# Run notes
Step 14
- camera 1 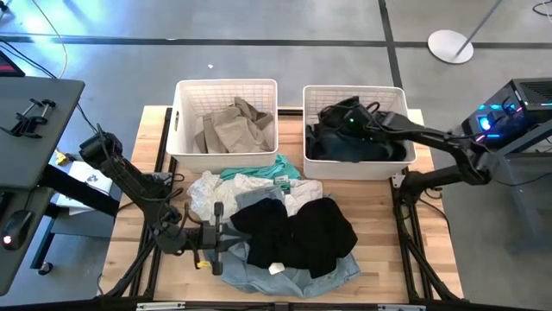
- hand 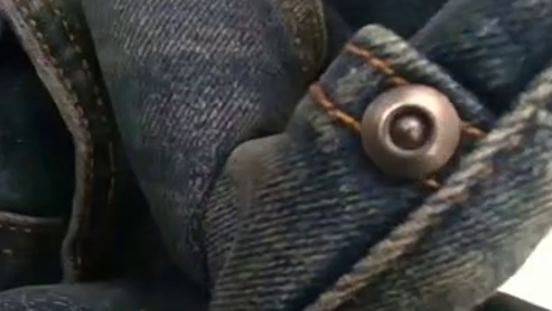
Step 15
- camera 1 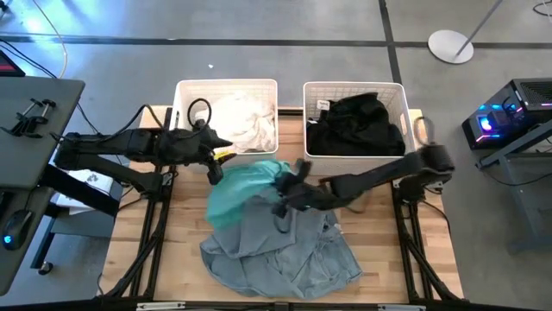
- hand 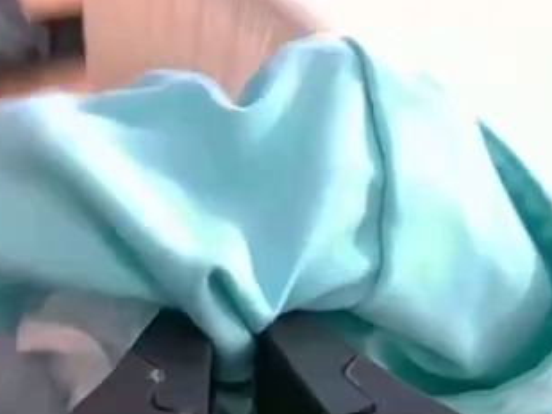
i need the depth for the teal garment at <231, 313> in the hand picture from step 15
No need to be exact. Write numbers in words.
four inches
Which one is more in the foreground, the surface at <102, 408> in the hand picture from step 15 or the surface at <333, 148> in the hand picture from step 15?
the surface at <102, 408> in the hand picture from step 15
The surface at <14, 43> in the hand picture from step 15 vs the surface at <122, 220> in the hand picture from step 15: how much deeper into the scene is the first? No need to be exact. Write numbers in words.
fifteen inches
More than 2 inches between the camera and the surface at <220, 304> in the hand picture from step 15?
yes
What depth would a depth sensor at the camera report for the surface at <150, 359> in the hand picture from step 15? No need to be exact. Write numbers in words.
three inches
